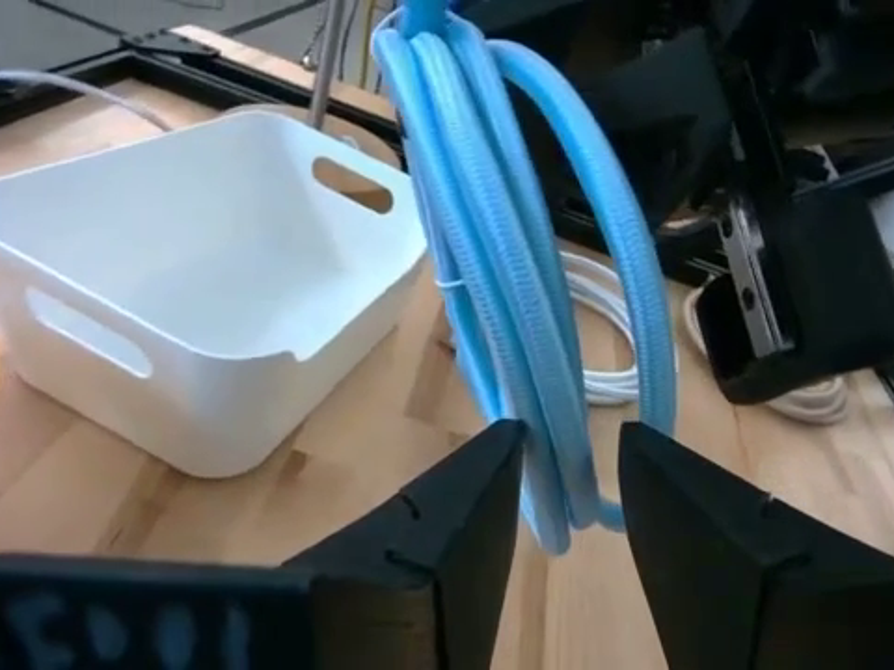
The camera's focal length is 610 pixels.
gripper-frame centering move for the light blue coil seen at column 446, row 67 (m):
0.018 left and 0.064 up
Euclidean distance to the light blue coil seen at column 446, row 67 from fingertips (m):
0.068
